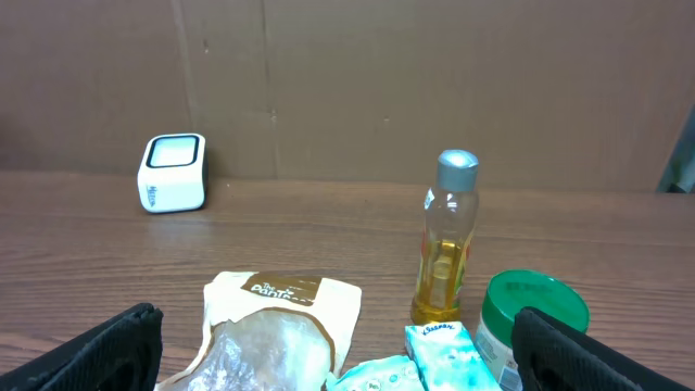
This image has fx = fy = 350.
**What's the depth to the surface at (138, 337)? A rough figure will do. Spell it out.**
eight centimetres

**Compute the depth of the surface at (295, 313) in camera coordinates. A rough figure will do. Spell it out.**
thirty-one centimetres

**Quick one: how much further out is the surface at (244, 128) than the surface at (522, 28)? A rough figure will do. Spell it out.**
eleven centimetres

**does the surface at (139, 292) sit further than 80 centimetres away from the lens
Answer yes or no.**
no

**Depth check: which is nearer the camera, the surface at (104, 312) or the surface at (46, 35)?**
the surface at (104, 312)

